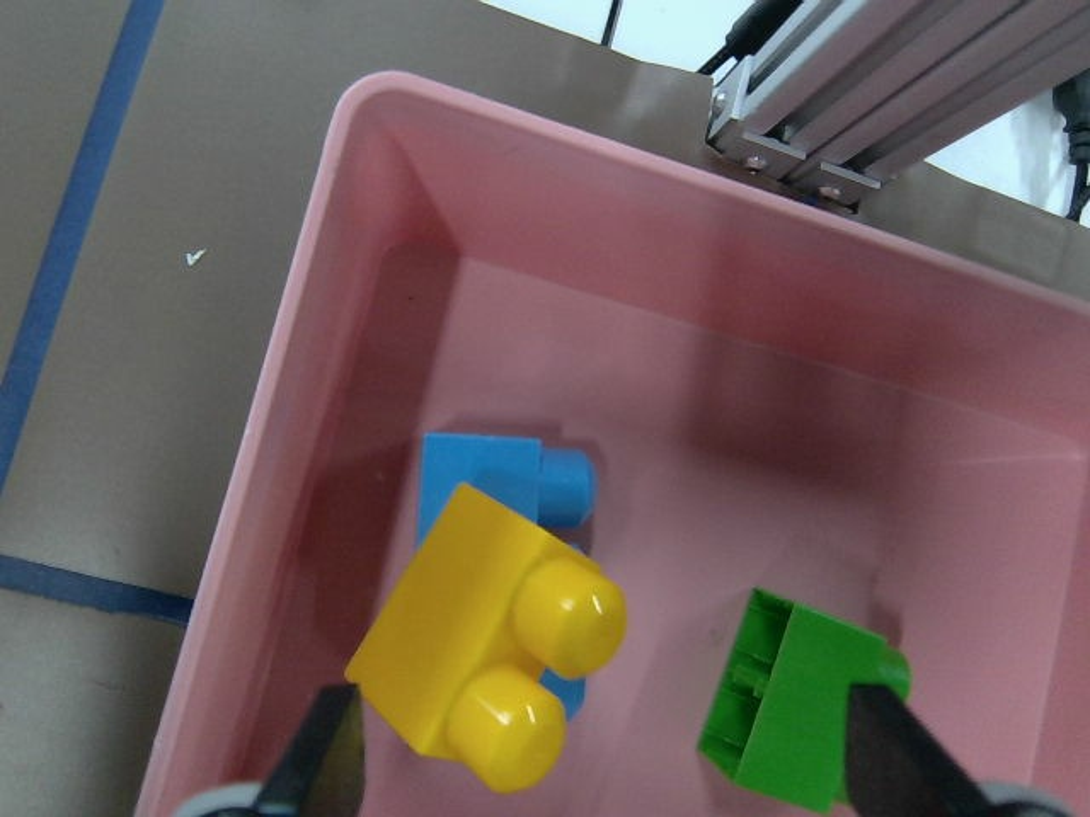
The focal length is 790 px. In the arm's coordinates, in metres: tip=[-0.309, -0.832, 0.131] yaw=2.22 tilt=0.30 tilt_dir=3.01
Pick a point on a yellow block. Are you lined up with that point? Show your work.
Yellow block: pixel (494, 603)
Going straight down, the gripper lands at: (573, 660)
Error right in the picture ≈ -0.018 m
Error up in the picture ≈ 0.013 m
Picture right, in the arm's axes = (cos(yaw), sin(yaw)) = (cos(2.22), sin(2.22)) = (-0.605, 0.797)
Picture up, in the arm's axes = (-sin(yaw), cos(yaw)) = (-0.797, -0.605)
Move = error right × picture right + error up × picture up = -0.018 × (-0.605, 0.797) + 0.013 × (-0.797, -0.605) = (0.001, -0.022) m
New position = tip + move = (-0.309, -0.832) + (0.001, -0.022) = (-0.308, -0.854) m
Length of the move = √(0.001² + (-0.022)²) = 0.022 m
Lined up (within 0.02 m)? 0.022 ≥ 0.02, so no
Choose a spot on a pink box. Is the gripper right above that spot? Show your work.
Pink box: pixel (826, 412)
Going straight down, the gripper lands at: (573, 660)
Error right in the picture ≈ 0.125 m
Error up in the picture ≈ 0.070 m
Picture right, in the arm's axes = (cos(yaw), sin(yaw)) = (cos(2.22), sin(2.22)) = (-0.605, 0.797)
Picture up, in the arm's axes = (-sin(yaw), cos(yaw)) = (-0.797, -0.605)
Move = error right × picture right + error up × picture up = 0.125 × (-0.605, 0.797) + 0.070 × (-0.797, -0.605) = (-0.131, 0.057) m
New position = tip + move = (-0.309, -0.832) + (-0.131, 0.057) = (-0.440, -0.775) m
Length of the move = √((-0.131)² + 0.057²) = 0.143 m
Lined up (within 0.02 m)? 0.143 ≥ 0.02, so no
